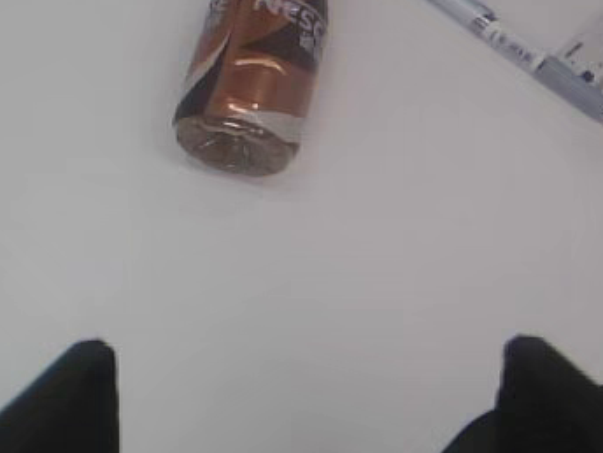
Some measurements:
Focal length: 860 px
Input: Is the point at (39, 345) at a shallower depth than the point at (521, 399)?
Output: nope
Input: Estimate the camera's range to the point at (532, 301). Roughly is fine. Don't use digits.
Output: sixteen inches
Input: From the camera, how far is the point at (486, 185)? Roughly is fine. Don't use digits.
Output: seventeen inches
